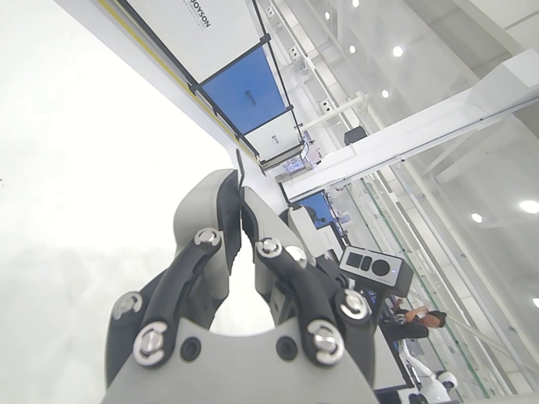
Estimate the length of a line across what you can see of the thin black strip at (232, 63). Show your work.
True size ≈ 70.1 cm
Edges: (207, 82), (269, 36)
Size in pixels = sqrt((269 - 207)^2 + (82 - 36)^2) = 77 px
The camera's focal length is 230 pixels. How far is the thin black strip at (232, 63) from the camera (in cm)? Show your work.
Distance = focal length * true size / size in pixels = 230 * 70.1 / 77 = 209.4 cm
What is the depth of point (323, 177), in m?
3.411
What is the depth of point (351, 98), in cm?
486.5
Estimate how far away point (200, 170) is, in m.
0.547
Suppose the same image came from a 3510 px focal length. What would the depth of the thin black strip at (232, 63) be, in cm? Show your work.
Distance = focal length * true size / size in pixels = 3510 * 70.1 / 77 = 3195.5 cm
